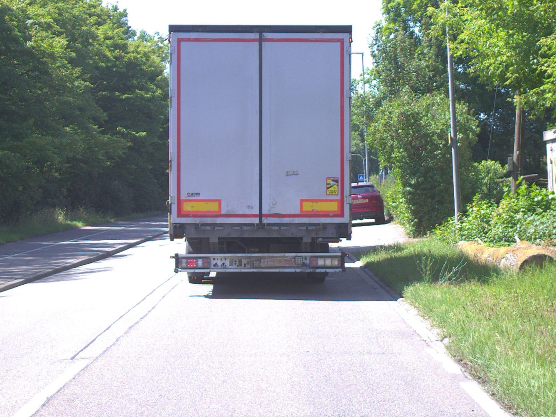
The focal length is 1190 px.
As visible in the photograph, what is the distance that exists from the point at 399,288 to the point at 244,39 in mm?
4341

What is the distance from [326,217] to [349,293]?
1.66m

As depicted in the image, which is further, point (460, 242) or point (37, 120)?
point (37, 120)

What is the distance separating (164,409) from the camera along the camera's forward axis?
822cm

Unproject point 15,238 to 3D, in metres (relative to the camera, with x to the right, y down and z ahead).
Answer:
(-9.02, 1.02, 40.83)

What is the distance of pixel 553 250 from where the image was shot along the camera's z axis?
52.7 feet

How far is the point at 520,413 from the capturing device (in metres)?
7.92

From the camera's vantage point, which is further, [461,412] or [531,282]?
[531,282]

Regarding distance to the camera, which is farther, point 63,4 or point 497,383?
point 63,4

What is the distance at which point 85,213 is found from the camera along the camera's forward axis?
6160cm

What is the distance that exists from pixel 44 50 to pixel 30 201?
12488mm

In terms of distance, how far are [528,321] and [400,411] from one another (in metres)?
3.58

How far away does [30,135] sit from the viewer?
1838 inches

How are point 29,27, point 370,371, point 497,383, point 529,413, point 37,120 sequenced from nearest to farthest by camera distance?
point 529,413
point 497,383
point 370,371
point 29,27
point 37,120

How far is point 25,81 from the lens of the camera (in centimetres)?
4527

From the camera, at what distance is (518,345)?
9495mm

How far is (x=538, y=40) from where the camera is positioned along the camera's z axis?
719 inches

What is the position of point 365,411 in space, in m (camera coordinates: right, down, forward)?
(0.59, 1.36, 8.04)

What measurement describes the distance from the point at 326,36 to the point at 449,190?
17384 millimetres

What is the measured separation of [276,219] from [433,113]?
17956 mm

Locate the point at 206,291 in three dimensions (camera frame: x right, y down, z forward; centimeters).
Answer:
(-101, 116, 1692)

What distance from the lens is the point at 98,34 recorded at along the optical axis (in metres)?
62.0

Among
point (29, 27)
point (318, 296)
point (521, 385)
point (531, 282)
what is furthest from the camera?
point (29, 27)
